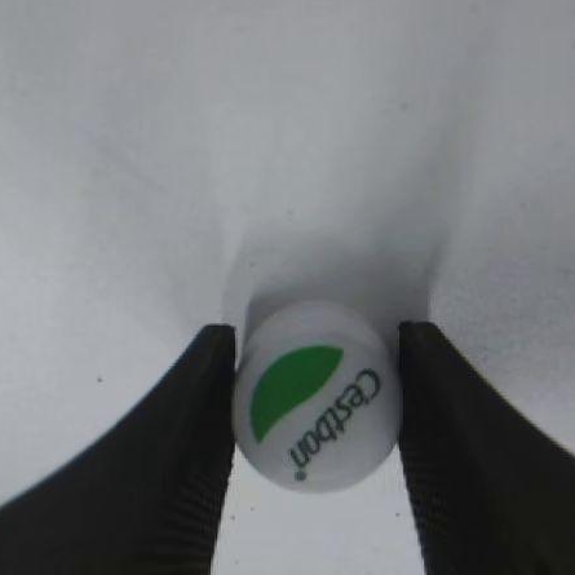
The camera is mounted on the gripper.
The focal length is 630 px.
**Question:** Would the cap make it through a 1.8 inches-wide passage? (yes/no)
**Answer:** Yes

**Question:** Give the depth of the cap relative to the camera. I need it in inches.
**Answer:** 4.2

